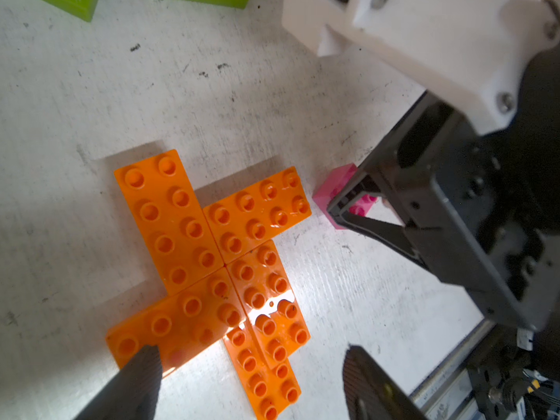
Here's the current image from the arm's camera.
sensor-to-surface at (238, 158) distance	164 millimeters
sensor-to-surface at (294, 179) distance	159 millimeters
sensor-to-surface at (20, 84) distance	111 millimeters
sensor-to-surface at (49, 395) distance	111 millimeters
sensor-to-surface at (171, 80) distance	145 millimeters
sensor-to-surface at (205, 278) distance	131 millimeters
